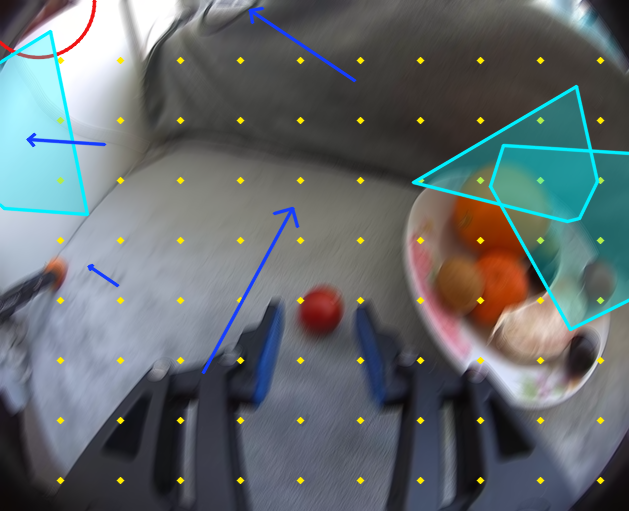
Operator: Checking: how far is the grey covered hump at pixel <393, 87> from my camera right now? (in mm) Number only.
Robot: 137
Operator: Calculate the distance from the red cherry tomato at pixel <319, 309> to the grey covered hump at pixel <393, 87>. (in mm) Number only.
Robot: 156
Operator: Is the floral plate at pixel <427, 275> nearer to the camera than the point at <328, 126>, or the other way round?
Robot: floral plate at pixel <427, 275>
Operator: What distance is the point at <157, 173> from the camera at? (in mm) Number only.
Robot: 293
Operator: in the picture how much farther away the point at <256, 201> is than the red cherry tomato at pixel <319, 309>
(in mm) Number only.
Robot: 90
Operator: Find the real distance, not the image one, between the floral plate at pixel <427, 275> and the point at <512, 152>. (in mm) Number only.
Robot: 132
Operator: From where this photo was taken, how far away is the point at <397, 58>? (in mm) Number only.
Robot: 117
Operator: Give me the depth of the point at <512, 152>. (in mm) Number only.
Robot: 132
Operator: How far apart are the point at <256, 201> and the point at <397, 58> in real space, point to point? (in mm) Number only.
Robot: 167
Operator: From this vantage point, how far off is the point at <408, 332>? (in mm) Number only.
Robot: 126
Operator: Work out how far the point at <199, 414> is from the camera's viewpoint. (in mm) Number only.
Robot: 48
